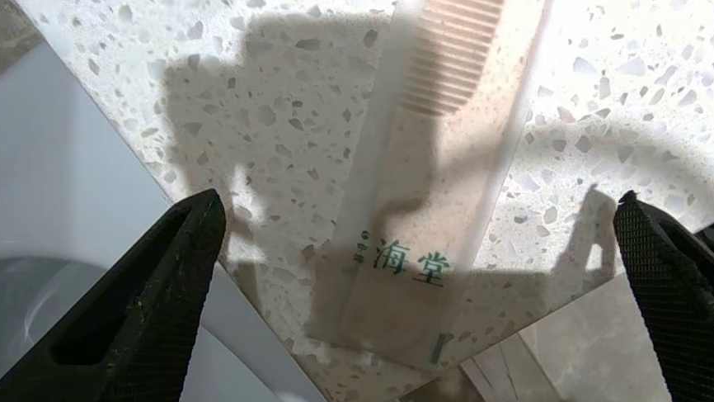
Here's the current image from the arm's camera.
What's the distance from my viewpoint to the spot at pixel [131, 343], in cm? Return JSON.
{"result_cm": 7.9}
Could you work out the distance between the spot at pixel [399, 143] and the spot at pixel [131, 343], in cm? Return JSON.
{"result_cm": 7.9}
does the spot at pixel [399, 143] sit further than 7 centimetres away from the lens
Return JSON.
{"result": true}
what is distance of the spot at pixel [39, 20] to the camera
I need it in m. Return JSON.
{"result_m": 0.135}
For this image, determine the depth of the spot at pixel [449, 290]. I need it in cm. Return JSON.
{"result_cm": 14.3}
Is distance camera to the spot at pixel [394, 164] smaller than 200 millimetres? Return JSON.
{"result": true}
